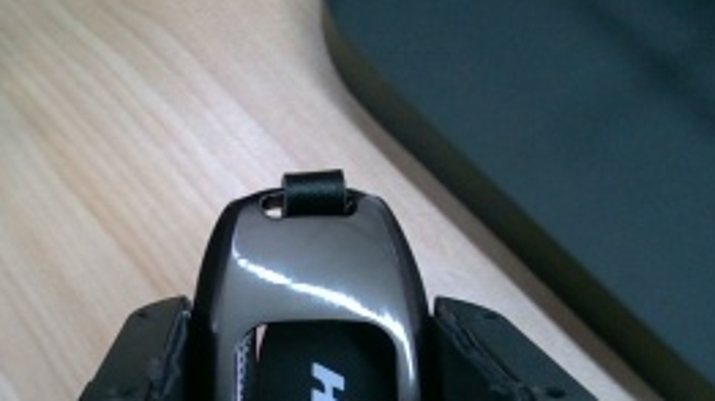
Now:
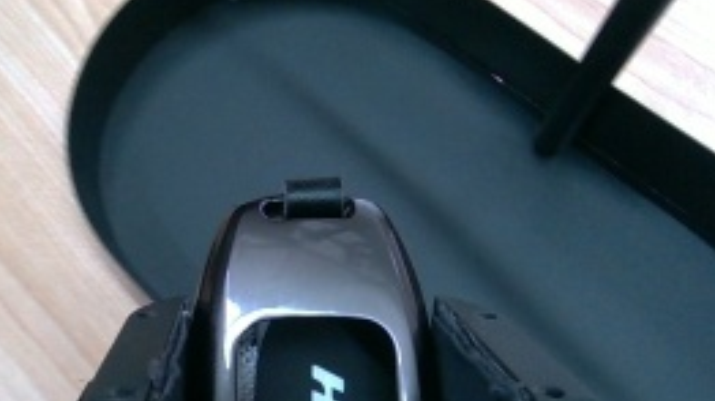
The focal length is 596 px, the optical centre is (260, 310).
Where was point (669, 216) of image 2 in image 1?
out of view
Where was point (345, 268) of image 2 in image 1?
moved
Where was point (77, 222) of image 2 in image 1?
[298, 53]
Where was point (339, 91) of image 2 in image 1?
out of view
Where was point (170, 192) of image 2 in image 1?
[393, 31]
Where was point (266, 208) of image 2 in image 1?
on the gripper
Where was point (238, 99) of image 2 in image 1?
out of view
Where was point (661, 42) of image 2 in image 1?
out of view
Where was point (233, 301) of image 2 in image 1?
moved
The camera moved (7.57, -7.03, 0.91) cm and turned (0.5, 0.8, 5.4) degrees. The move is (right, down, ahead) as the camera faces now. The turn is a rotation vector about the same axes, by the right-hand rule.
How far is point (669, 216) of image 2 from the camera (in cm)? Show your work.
Match in image 1: out of view, so can't triangulate
Depth ≈ 20.5 cm
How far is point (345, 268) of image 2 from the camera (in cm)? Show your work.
Match in image 1: it moved, so can't triangulate
Depth ≈ 9.2 cm
